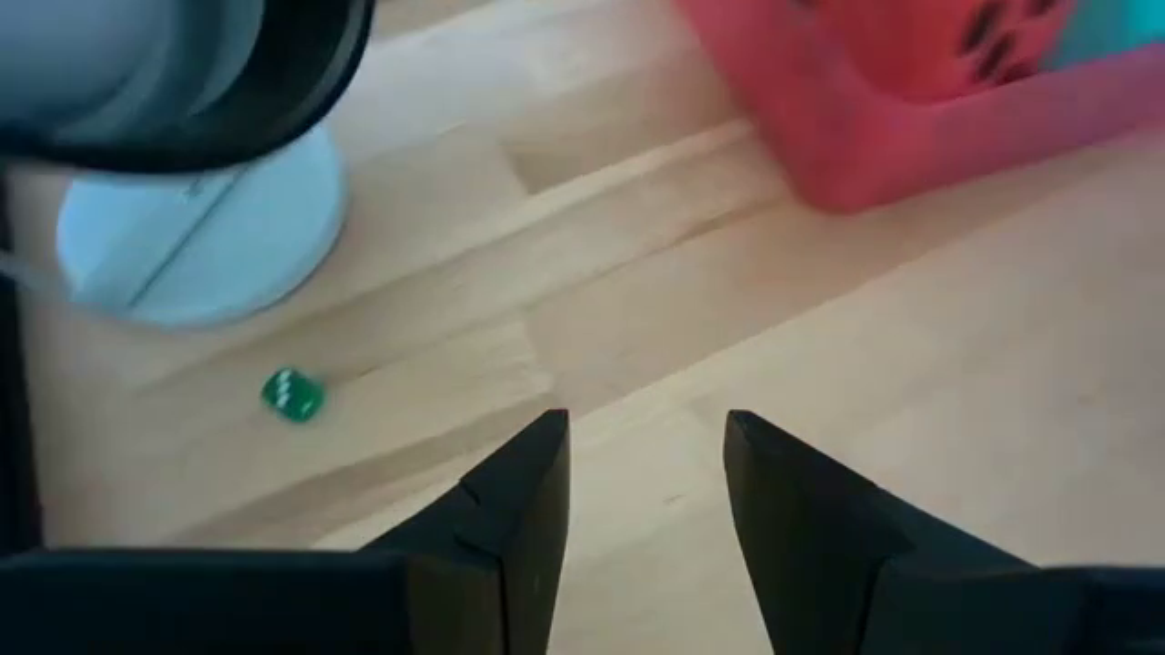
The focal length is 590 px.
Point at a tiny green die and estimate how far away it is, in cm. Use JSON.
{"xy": [293, 392], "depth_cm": 20.5}
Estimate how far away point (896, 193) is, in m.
0.25
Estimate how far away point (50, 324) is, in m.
0.21
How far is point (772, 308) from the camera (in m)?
0.23
